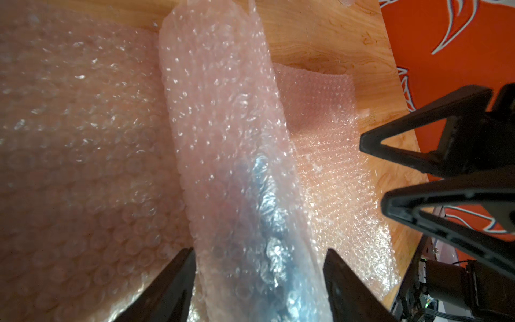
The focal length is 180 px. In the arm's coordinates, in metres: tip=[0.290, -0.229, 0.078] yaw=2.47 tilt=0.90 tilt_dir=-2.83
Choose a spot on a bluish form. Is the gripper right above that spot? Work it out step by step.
Bluish form: at (265, 195)
Going straight down, the gripper lands at: (251, 254)
Gap right in the picture ≈ 0.006 m
Gap up in the picture ≈ 0.031 m
Picture right, in the arm's axes = (cos(yaw), sin(yaw)) = (cos(2.47), sin(2.47)) = (-0.783, 0.622)
Picture up, in the arm's axes = (-sin(yaw), cos(yaw)) = (-0.622, -0.783)
Move = gap right × picture right + gap up × picture up = 0.006 × (-0.783, 0.622) + 0.031 × (-0.622, -0.783) = (-0.024, -0.021) m
Target = tip + move = (0.290, -0.229) + (-0.024, -0.021) = (0.266, -0.250) m
Distance to move = √((-0.024)² + (-0.021)²) = 0.032 m
Lined up (within 0.02 m)? 0.032 ≥ 0.02, so no
